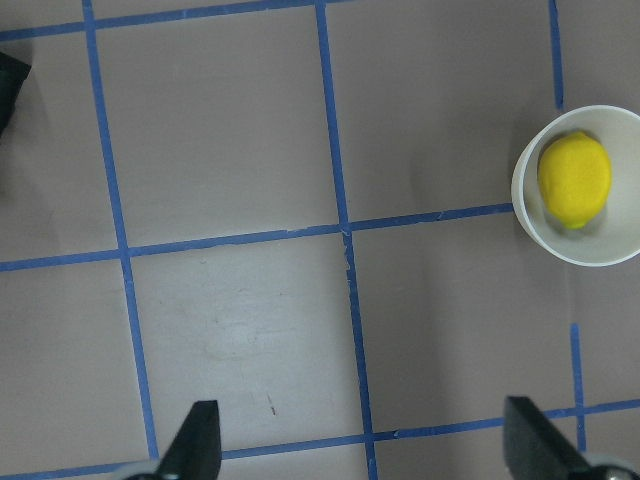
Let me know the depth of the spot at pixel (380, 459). 52.5 centimeters
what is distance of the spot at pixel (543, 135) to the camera 44.1 centimeters
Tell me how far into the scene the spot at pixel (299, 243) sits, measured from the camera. 50.2 centimeters
